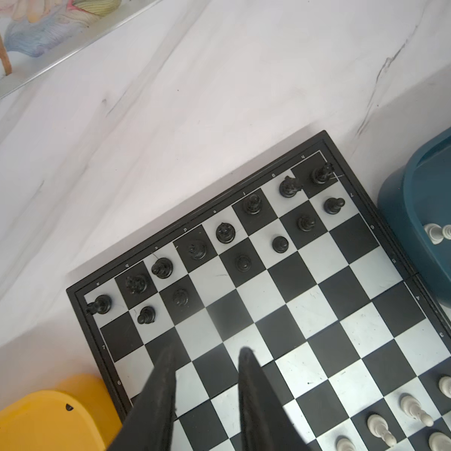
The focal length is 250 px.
Imagine wiping the image blank with a sideways stroke beginning at the right border. Does the small black plastic pawn located at x=335, y=202 vanish ahead of the centre point?
Yes.
If this image were displayed mirrored, would the small black plastic pawn located at x=335, y=202 show up on the left or right half?
Left.
From which side should air be blown at the yellow tray located at x=61, y=418 to move it toward the photo's middle, left or right?
Left.
